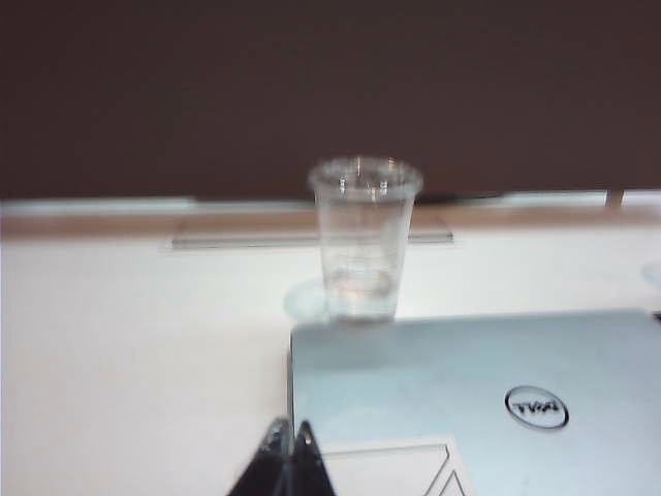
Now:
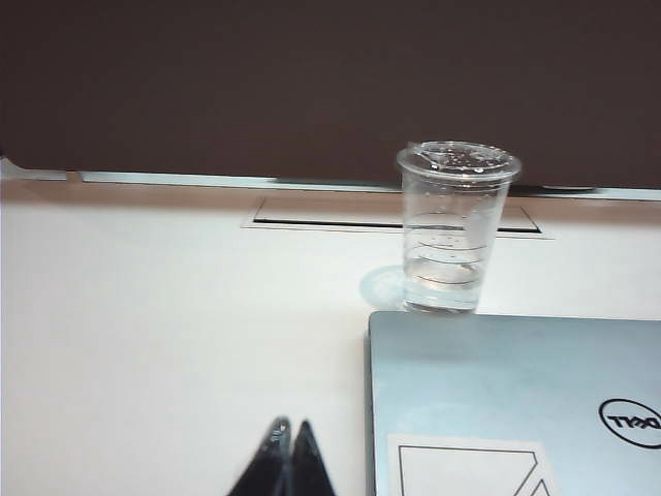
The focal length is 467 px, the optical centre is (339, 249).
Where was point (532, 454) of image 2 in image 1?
[444, 447]
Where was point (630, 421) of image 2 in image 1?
[532, 405]
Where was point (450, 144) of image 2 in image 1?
[359, 160]
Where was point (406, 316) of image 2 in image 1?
[325, 329]
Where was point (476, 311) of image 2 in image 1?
[394, 317]
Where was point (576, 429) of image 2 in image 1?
[484, 419]
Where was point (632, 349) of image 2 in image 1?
[532, 342]
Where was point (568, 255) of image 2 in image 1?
[477, 260]
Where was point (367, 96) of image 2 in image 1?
[282, 116]
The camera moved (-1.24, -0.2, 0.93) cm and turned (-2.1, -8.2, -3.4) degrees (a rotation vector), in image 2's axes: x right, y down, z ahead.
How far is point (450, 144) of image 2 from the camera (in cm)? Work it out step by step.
Match in image 1: (359, 160)
Lens distortion: small
Corrected for the turn = (359, 160) rotated by (2.1, 8.2, 3.4) degrees = (433, 144)
Shift in x = 433 - 450 = -17 px
Pixels from centre = 433 - 339 = 94 px
Depth = (focal length * move right - pixels from centre * move ahead) / shift = (467 * (-1.24) - 94 * 0.93) / (-17) = (-579.08 - 87.42) / (-17) = -666.5 / (-17) = 39.2 cm
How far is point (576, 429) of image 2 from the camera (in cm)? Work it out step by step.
Match in image 1: (484, 419)
Lens distortion: small
Corrected for the turn = (484, 419) rotated by (2.1, 8.2, 3.4) degrees = (548, 419)
Shift in x = 548 - 576 = -28 px
Pixels from centre = 548 - 339 = 209 px
Depth = (focal length * move right - pixels from centre * move ahead) / shift = (467 * (-1.24) - 209 * 0.93) / (-28) = (-579.08 - 194.37) / (-28) = -773.45 / (-28) = 27.6 cm
